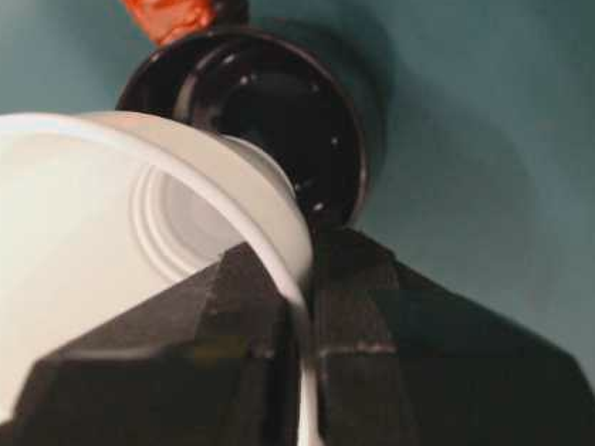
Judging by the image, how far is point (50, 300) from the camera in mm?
147

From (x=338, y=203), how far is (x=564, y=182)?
0.248 ft

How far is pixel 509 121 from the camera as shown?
291mm

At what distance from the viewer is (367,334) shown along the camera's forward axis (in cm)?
7.6

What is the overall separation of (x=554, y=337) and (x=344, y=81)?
0.125 m

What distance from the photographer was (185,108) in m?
0.288

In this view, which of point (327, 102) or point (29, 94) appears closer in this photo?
point (327, 102)

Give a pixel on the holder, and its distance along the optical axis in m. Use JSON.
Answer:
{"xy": [267, 114], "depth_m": 0.298}

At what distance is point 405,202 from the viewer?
0.305 m

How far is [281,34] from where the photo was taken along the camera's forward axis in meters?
0.246

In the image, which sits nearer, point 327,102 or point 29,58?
point 327,102

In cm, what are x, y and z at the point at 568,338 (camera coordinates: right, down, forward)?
(9.5, 4.0, 30.5)

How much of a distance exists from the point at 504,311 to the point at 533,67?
8.5 centimetres

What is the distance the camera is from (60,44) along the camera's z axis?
0.318 metres

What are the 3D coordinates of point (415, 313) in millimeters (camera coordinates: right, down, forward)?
(11, 8, 82)

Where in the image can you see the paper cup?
[63, 270]

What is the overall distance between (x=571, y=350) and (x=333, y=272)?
23.1 cm

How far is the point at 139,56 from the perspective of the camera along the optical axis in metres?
0.313
